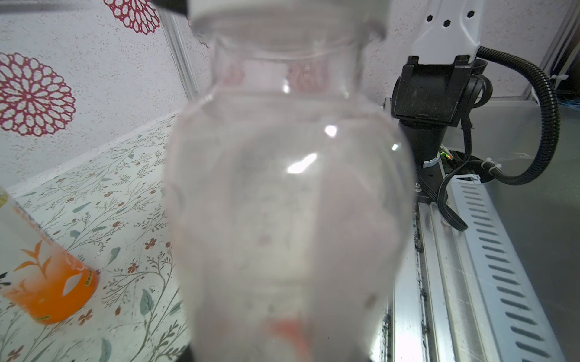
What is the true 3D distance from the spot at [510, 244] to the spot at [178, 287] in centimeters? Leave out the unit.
36.6
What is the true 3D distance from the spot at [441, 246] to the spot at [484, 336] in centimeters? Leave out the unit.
8.0
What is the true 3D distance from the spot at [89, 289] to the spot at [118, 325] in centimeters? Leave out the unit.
6.3
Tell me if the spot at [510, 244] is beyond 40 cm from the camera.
no
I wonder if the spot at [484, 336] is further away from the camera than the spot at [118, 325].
no
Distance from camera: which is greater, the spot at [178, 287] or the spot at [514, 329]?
spot at [178, 287]
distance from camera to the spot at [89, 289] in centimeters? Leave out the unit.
23.7
